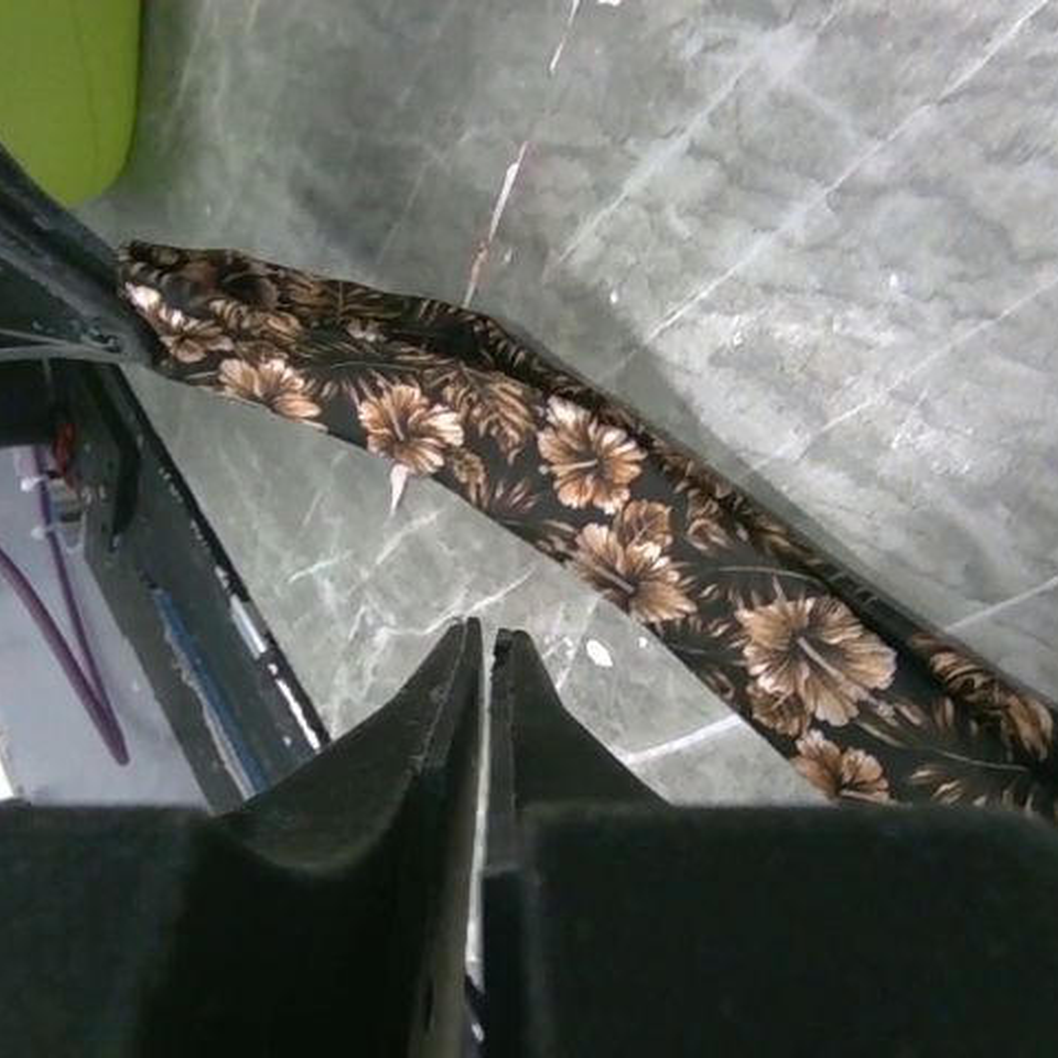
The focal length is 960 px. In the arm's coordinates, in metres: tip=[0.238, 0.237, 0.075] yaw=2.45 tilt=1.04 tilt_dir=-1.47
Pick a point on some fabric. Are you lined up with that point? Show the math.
Fabric: at (400, 373)
Going straight down, the gripper lands at: (710, 584)
Gap right in the image ≈ -0.071 m
Gap up in the image ≈ 0.037 m
Image right, in the arm's axes = (cos(yaw), sin(yaw)) = (cos(2.45), sin(2.45)) = (-0.770, 0.638)
Image up, in the arm's axes = (-sin(yaw), cos(yaw)) = (-0.638, -0.770)
Move = gap right × image right + gap up × image up = -0.071 × (-0.770, 0.638) + 0.037 × (-0.638, -0.770) = (0.031, -0.074) m
Target = tip + move = (0.238, 0.237) + (0.031, -0.074) = (0.269, 0.163) m
Length of the move = √(0.031² + (-0.074)²) = 0.080 m
Lined up (within 0.02 m)? 0.080 ≥ 0.02, so no
